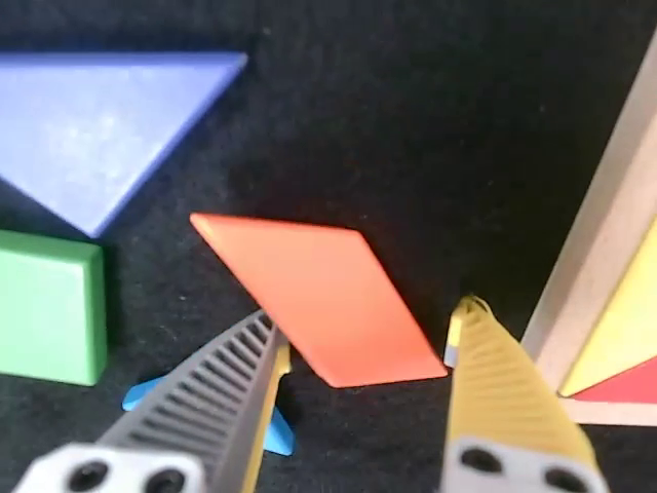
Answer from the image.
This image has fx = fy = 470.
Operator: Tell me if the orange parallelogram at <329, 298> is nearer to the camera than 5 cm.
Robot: Nope
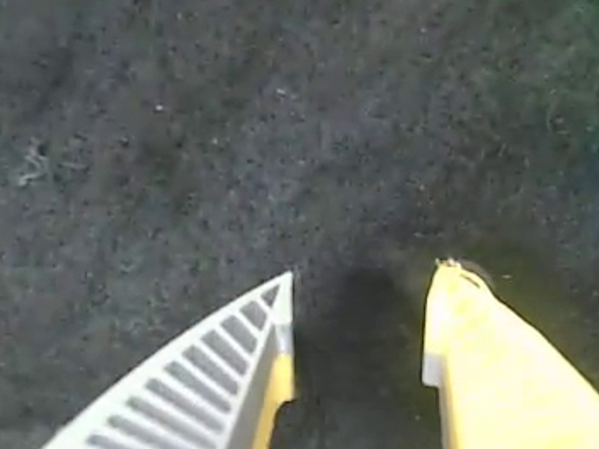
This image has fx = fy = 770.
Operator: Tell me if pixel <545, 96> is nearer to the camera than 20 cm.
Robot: Yep
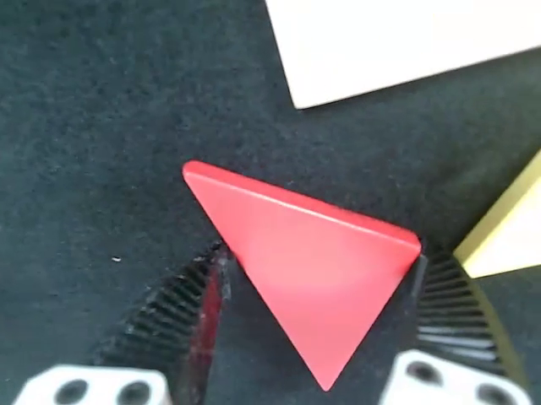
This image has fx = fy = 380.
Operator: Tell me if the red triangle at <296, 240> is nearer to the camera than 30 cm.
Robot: Yep
